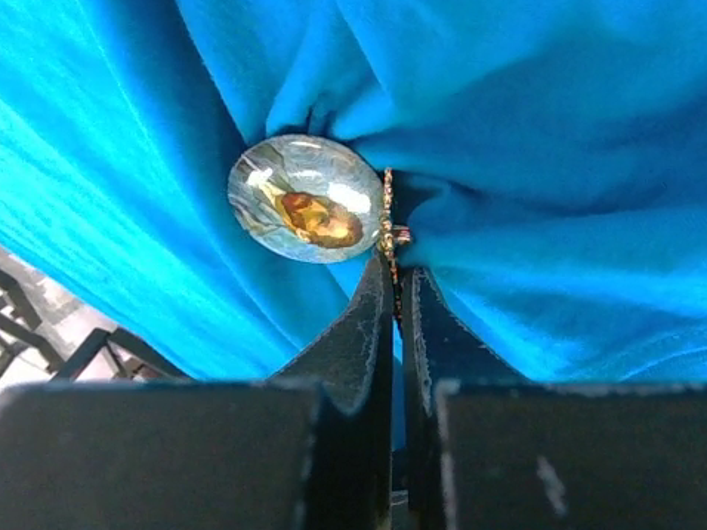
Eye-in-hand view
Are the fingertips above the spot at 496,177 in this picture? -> Nope
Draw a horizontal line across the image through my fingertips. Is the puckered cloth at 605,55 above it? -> Yep
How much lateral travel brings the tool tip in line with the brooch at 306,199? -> Left by 23 mm
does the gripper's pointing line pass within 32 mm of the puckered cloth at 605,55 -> Nope
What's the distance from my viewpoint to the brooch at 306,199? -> Roughly 140 mm
